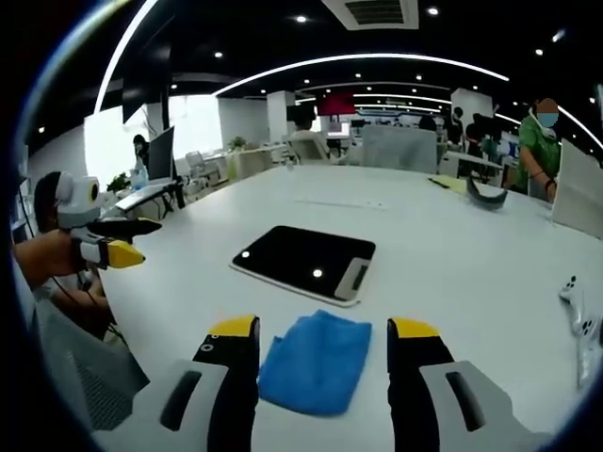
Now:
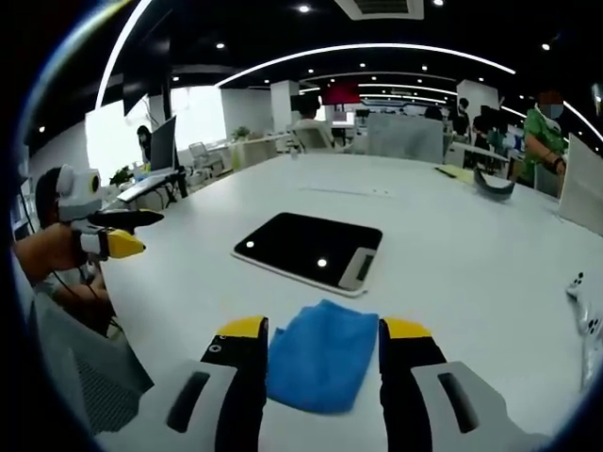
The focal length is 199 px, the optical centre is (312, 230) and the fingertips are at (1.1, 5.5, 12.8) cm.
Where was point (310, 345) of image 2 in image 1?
[307, 352]
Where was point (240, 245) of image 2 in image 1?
[238, 257]
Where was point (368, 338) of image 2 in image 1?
[362, 346]
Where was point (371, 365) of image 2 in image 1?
[365, 372]
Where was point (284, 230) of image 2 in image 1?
[280, 242]
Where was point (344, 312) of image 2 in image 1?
[339, 321]
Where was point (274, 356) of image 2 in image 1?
[273, 363]
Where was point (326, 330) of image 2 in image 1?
[322, 339]
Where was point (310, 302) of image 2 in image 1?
[306, 312]
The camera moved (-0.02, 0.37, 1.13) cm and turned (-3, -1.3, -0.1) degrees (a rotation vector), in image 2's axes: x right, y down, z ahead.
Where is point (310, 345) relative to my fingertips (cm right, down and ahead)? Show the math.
Same point in image 1: (307, 352)
Lens distortion: too large to triangulate
Depth ≈ 16.8 cm
Right of the camera ≈ -0.2 cm
Down from the camera ≈ 10.9 cm
From the fingertips = (right, down, depth) − fingertips = (-0.2, 10.9, 16.8) − (1.1, 5.5, 12.8) = (-1.3, 5.4, 4.0) cm
Between the fingers? no
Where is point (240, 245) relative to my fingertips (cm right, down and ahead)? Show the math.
Same point in image 1: (238, 257)
Lens distortion: small
With the camera's turn undone = (238, 257) rotated by (3, 1.3, 0.1) degrees = (243, 246)
Parallax in x = 243 − 240 = 3 px, too small to triangulate
Depth ≈ 34.6 cm
Right of the camera ≈ -13.1 cm
Down from the camera ≈ 2.6 cm
From the fingertips = (right, down, depth) − fingertips = (-13.1, 2.6, 34.6) − (1.1, 5.5, 12.8) = (-14.2, -2.9, 21.8) cm
Between the fingers? no
